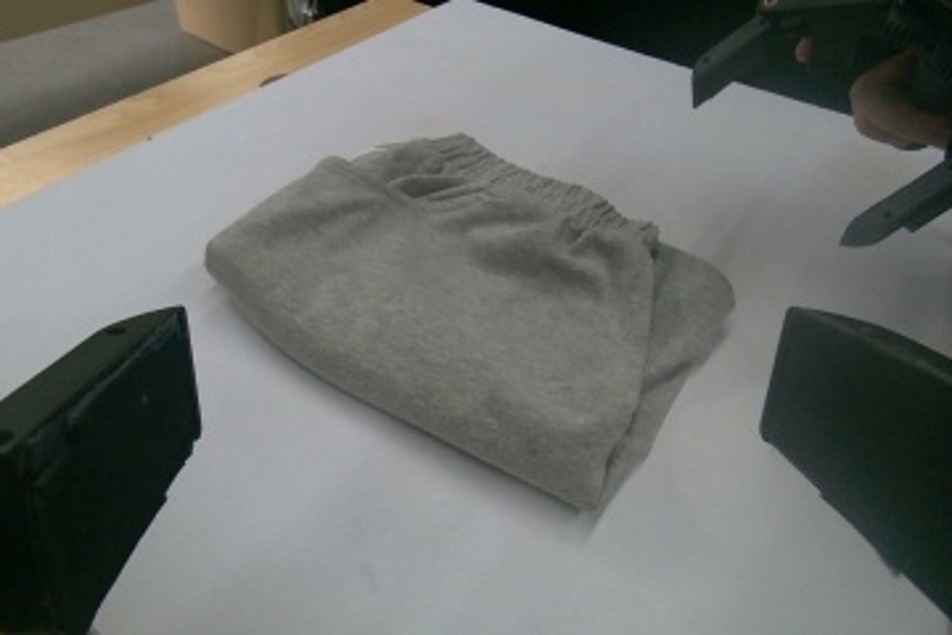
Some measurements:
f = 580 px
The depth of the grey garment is 29.7 centimeters.
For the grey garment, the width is 22.2 centimeters.
